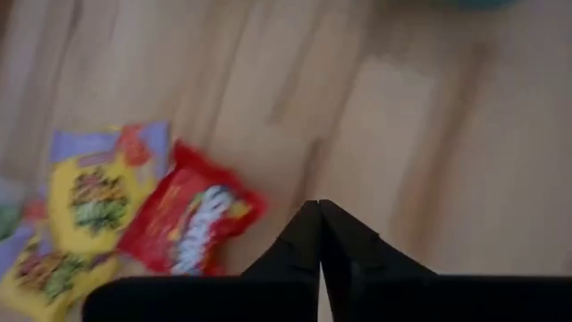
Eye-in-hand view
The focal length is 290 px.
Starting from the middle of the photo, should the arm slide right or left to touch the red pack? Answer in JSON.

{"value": "left"}

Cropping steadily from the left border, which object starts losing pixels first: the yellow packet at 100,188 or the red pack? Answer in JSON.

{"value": "the yellow packet"}

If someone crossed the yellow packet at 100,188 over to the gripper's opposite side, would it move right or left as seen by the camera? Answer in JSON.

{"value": "right"}

